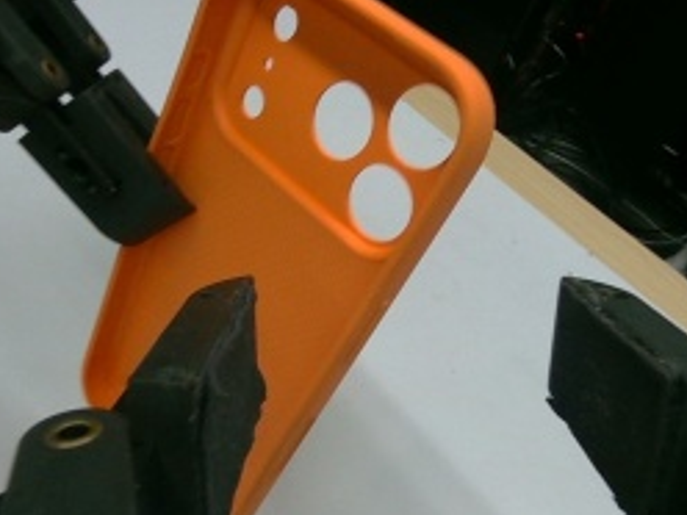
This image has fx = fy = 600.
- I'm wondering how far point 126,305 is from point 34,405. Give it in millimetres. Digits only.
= 84
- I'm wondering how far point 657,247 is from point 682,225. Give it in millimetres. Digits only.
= 174
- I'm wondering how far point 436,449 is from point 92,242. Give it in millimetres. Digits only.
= 193
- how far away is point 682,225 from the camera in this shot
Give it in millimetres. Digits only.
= 1784
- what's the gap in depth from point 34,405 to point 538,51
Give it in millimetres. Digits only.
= 1618
